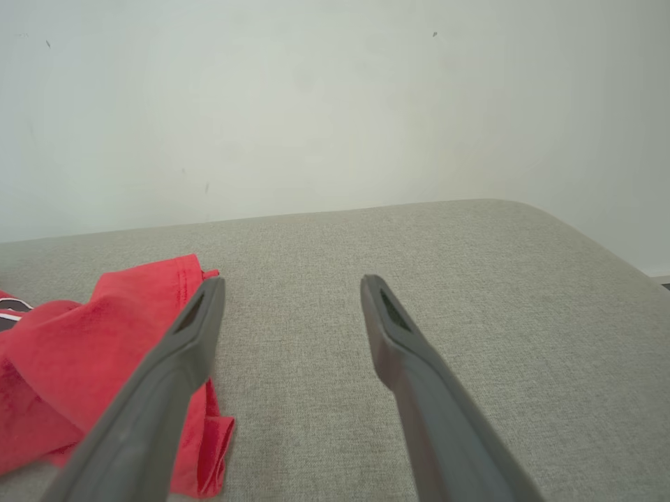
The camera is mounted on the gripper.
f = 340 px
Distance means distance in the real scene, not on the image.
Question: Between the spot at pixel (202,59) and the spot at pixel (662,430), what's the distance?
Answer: 625 millimetres

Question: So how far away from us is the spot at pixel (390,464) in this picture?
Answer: 171 millimetres

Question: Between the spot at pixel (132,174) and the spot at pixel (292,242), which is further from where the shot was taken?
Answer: the spot at pixel (132,174)

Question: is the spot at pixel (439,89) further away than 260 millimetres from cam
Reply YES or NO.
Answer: YES

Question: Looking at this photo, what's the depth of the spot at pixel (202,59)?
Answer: 513 millimetres

